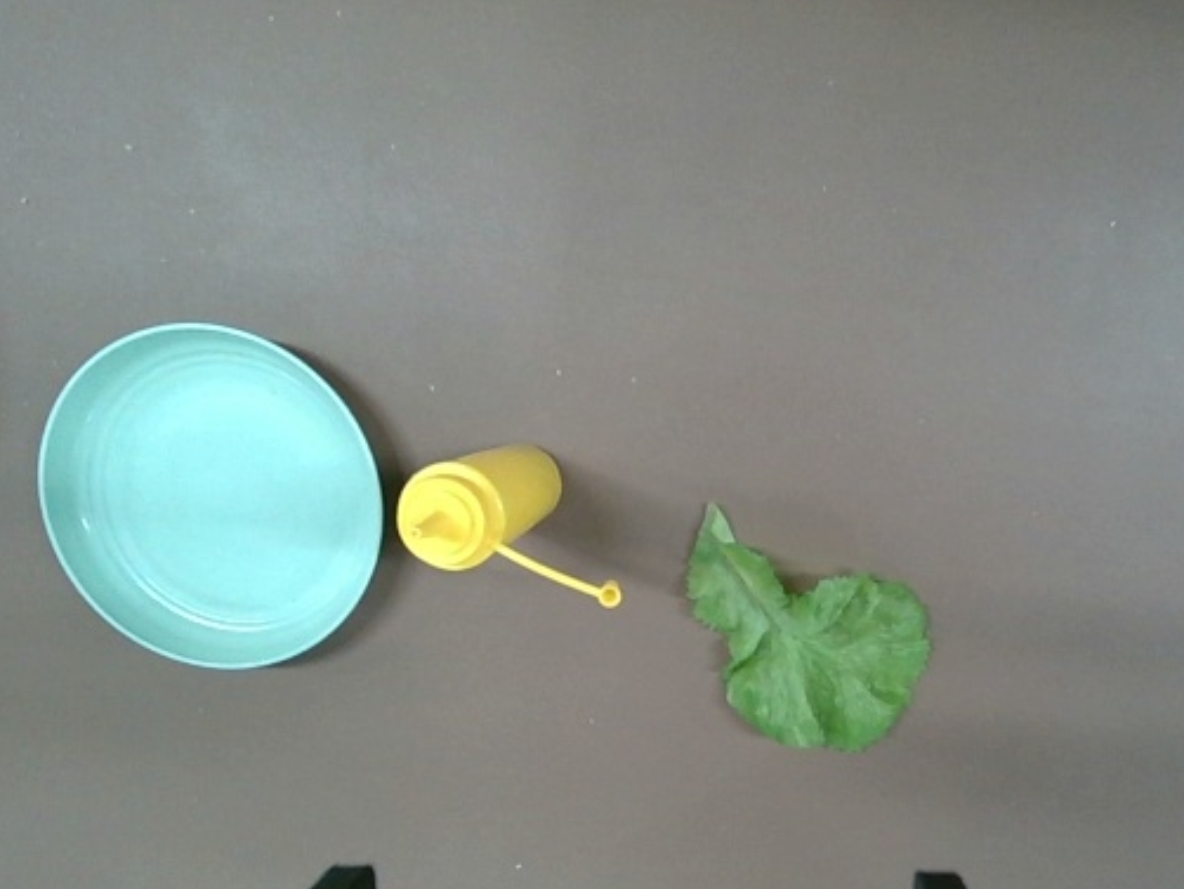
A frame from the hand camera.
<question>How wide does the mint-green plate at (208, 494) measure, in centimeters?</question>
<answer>19.9 cm</answer>
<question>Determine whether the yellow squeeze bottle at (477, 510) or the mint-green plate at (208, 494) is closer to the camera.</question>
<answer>The yellow squeeze bottle</answer>
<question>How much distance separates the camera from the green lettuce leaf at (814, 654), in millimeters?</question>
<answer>539 mm</answer>
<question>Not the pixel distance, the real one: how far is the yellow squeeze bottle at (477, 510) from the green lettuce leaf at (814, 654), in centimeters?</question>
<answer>23.3 cm</answer>
